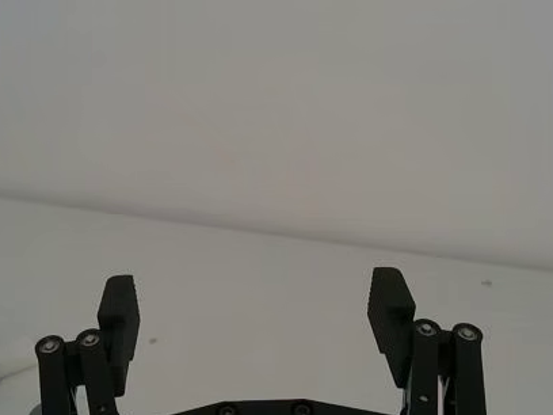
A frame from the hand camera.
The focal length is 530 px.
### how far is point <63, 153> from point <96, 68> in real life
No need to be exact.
Somewhere around 4 in.

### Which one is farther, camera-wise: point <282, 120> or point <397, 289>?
Point <282, 120> is more distant.

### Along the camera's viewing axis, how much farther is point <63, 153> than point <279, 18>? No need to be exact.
Around 3 in deeper.

